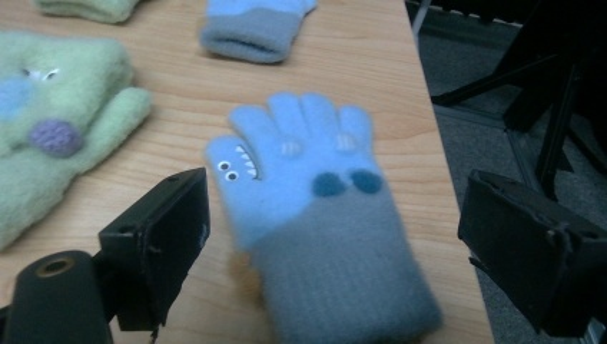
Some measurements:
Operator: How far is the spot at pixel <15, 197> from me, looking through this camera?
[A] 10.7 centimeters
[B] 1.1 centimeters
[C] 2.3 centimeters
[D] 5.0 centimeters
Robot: A
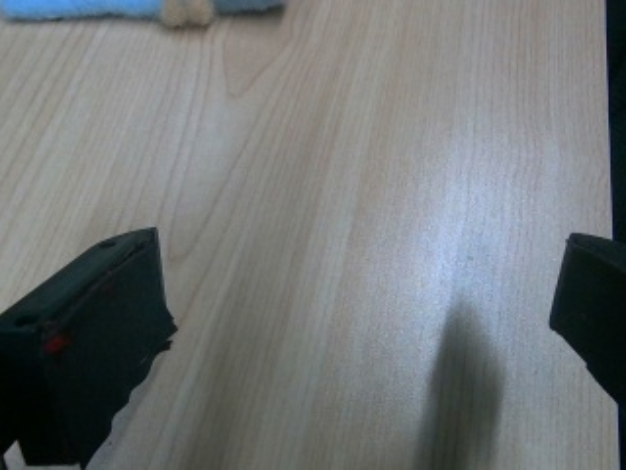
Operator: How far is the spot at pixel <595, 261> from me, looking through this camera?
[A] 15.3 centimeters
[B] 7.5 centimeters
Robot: B
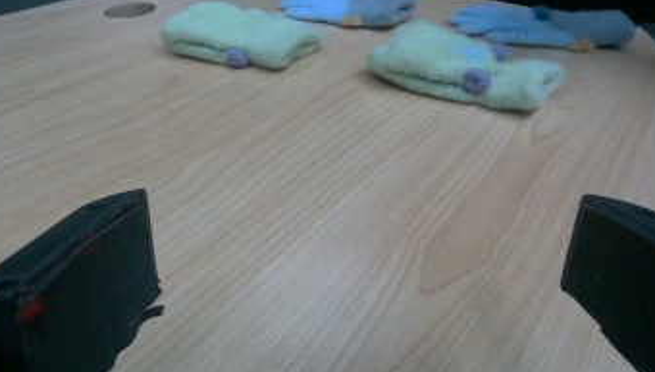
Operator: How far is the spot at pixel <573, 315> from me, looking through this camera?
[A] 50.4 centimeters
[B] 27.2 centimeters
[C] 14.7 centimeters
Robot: C
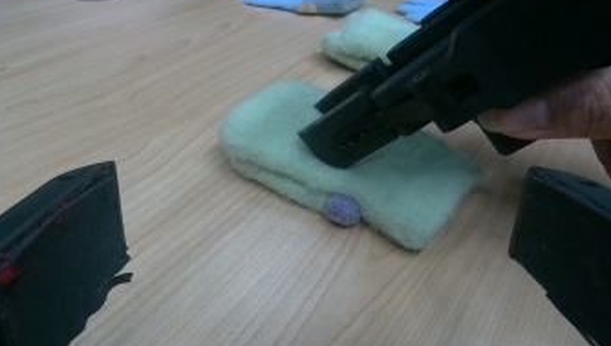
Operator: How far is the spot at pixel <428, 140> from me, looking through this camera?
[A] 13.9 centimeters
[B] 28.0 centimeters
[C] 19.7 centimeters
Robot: C
